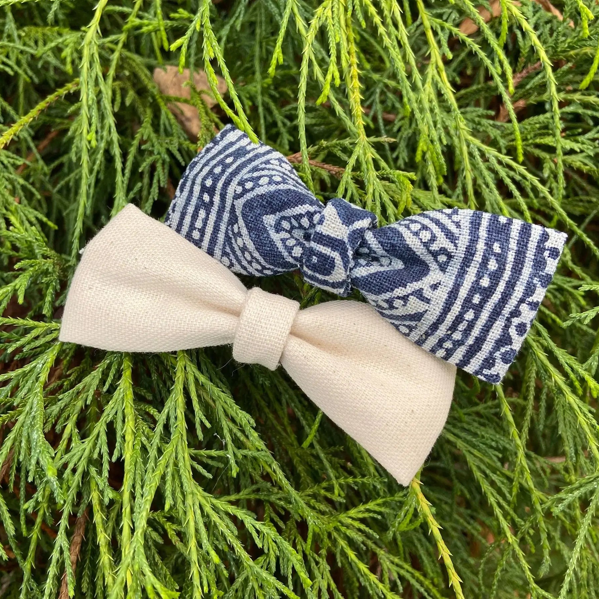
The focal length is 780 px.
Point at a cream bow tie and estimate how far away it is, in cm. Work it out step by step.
Position in the image: (262, 330)
Endpoints: (83, 260), (447, 413)
Span in pixels = √((447 - 83)² + (413 - 260)²) = 395 px
Real span ≈ 10.5 cm
Depth = focal length × real span / span in pixels = 780 × 10.5 / 395 = 20.7 cm
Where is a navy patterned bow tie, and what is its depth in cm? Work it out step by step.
Position in the image: (389, 263)
Endpoints: (178, 186), (536, 310)
Span in pixels = √((536 - 178)² + (310 - 186)²) = 379 px
Real span ≈ 9.7 cm
Depth = focal length × real span / span in pixels = 780 × 9.7 / 379 = 20.0 cm
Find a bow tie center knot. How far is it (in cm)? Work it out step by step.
Position in the image: (336, 245)
Endpoints: (320, 287), (350, 204)
Span in pixels = √((350 - 320)² + (287 - 204)²) = 88 px
Real span ≈ 2.2 cm
Depth = focal length × real span / span in pixels = 780 × 2.2 / 88 = 19.5 cm
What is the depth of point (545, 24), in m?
0.270
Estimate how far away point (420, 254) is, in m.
0.197
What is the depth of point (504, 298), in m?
0.195
